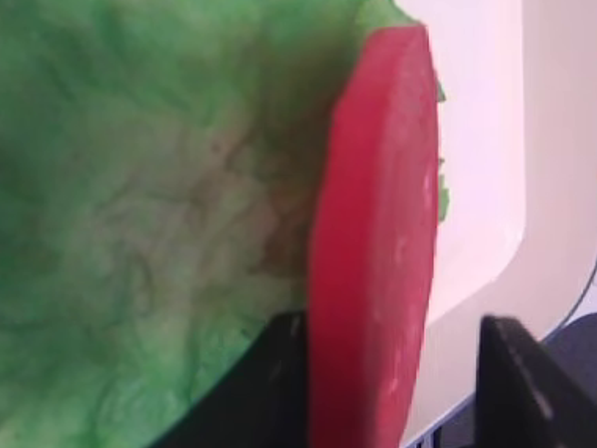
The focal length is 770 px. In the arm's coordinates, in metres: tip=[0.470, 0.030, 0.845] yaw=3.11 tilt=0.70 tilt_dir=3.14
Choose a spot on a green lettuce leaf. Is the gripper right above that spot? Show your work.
Green lettuce leaf: pixel (95, 220)
Going straight down, the gripper lands at: (244, 246)
Error right in the picture ≈ -0.027 m
Error up in the picture ≈ 0.014 m
Picture right, in the arm's axes = (cos(yaw), sin(yaw)) = (cos(3.11), sin(3.11)) = (-1.000, 0.032)
Picture up, in the arm's axes = (-sin(yaw), cos(yaw)) = (-0.032, -1.000)
Move = error right × picture right + error up × picture up = -0.027 × (-1.000, 0.032) + 0.014 × (-0.032, -1.000) = (0.027, -0.015) m
Target = tip + move = (0.470, 0.030) + (0.027, -0.015) = (0.497, 0.015) m
Length of the move = √(0.027² + (-0.015)²) = 0.031 m
Lined up (within 0.02 m)? 0.031 ≥ 0.02, so no
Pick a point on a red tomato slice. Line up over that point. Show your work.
Red tomato slice: pixel (377, 252)
Going straight down, the gripper lands at: (244, 246)
Error right in the picture ≈ -0.010 m, ignoring height (the point only appears right of the landing spot because of the viewpoint)
Error up in the picture ≈ 0.022 m
Picture right, in the arm's axes = (cos(yaw), sin(yaw)) = (cos(3.11), sin(3.11)) = (-1.000, 0.032)
Picture up, in the arm's axes = (-sin(yaw), cos(yaw)) = (-0.032, -1.000)
Move = error right × picture right + error up × picture up = -0.010 × (-1.000, 0.032) + 0.022 × (-0.032, -1.000) = (0.009, -0.022) m
Target = tip + move = (0.470, 0.030) + (0.009, -0.022) = (0.479, 0.008) m
Length of the move = √(0.009² + (-0.022)²) = 0.024 m
Lined up before moving (within 0.02 m)? 0.024 ≥ 0.02, so no
